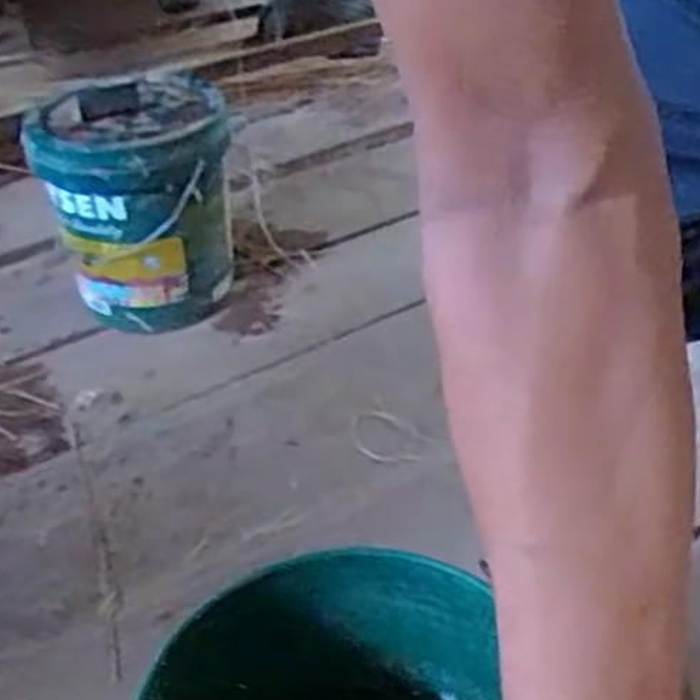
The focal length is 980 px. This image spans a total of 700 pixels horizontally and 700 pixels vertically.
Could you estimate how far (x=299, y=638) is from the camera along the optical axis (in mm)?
731

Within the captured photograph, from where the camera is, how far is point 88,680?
1.042 metres

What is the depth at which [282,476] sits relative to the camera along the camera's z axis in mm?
1286

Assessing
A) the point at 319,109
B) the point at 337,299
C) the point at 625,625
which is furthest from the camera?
the point at 319,109

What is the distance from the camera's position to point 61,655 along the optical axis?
1.074 meters

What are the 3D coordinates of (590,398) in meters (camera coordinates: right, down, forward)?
(0.078, 0.016, 0.316)

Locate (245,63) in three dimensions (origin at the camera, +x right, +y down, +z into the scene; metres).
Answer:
(-0.239, -0.661, 2.282)

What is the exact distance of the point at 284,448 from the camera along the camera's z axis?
133.8 centimetres

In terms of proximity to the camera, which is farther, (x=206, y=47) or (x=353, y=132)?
(x=206, y=47)

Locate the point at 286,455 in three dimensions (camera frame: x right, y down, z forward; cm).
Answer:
(-8.5, 14.3, 132.6)

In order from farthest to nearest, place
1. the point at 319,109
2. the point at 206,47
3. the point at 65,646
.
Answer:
the point at 206,47 > the point at 319,109 > the point at 65,646

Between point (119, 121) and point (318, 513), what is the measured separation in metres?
0.651

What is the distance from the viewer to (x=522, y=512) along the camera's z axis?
1.047 feet

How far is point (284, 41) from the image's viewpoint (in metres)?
2.358

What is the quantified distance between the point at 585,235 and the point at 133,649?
897 millimetres

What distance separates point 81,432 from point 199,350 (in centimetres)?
22.3

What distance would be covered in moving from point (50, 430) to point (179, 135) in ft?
1.477

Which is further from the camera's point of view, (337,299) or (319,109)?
(319,109)

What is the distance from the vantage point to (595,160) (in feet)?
1.025

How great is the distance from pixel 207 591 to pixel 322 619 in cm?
43.2

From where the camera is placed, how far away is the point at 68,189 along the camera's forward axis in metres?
1.351

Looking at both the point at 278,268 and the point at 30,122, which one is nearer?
the point at 30,122

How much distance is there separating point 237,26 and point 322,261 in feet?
3.447
